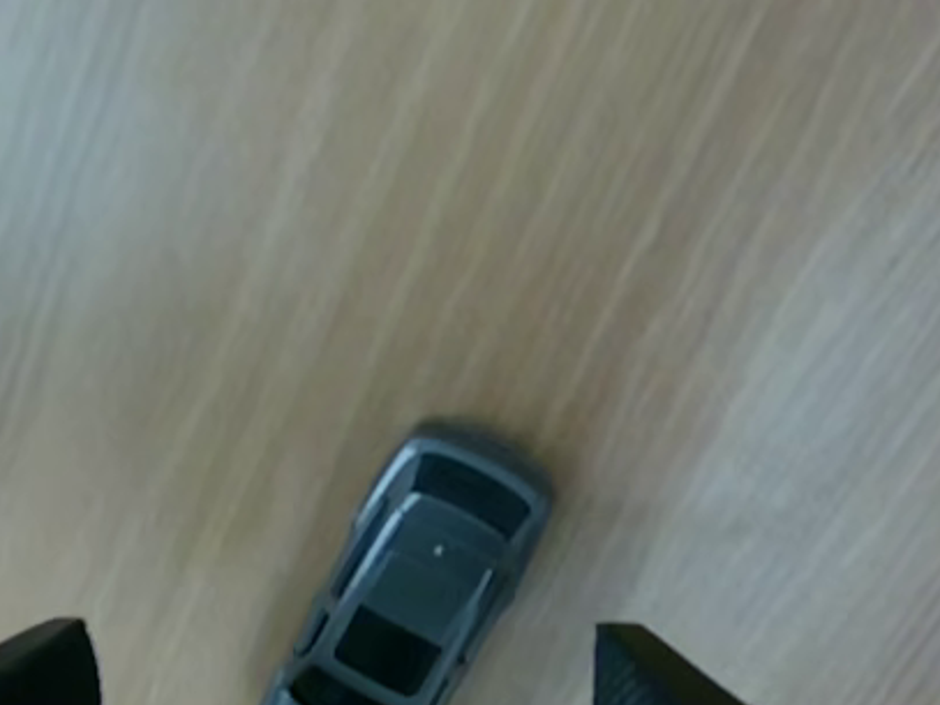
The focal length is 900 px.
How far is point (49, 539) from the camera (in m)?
0.15
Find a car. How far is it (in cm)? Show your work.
Position in the image: (449, 523)
Edge pixels: (328, 580), (474, 654)
Apparent size = sqrt((474 - 328)^2 + (654 - 580)^2) = 164 px
True size: about 2.5 cm
Depth = focal length * true size / apparent size = 900 * 2.5 / 164 = 13.7 cm
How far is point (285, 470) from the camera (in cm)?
14.7
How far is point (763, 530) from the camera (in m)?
0.15
